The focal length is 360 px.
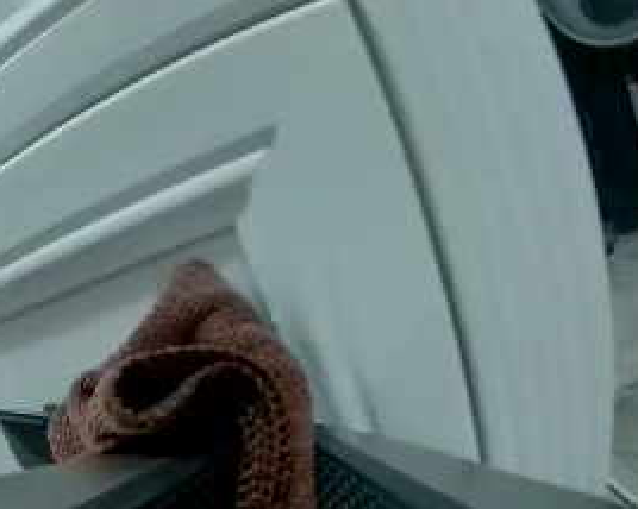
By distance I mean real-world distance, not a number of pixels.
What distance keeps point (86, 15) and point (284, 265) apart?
102 millimetres

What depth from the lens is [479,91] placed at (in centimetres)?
8.9

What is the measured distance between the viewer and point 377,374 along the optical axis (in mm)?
106

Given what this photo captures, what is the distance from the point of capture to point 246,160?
0.09 metres

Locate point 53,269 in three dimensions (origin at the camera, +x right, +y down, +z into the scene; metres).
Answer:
(-0.088, 0.005, 0.102)

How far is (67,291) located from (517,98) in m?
0.15

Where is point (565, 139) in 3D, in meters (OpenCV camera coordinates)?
(0.071, -0.033, 0.090)

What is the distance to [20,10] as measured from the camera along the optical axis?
0.09 metres

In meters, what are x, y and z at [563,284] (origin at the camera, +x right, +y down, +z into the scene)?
(0.074, 0.009, 0.099)

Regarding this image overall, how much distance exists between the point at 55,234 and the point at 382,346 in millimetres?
109

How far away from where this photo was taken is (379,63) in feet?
0.29

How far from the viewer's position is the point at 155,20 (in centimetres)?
8.8

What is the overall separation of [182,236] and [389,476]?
0.08 m

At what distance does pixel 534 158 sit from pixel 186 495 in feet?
0.41

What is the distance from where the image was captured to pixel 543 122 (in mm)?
90

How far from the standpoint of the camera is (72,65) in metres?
0.09

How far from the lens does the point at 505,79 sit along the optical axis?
88 millimetres

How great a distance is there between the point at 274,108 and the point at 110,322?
3.46 inches
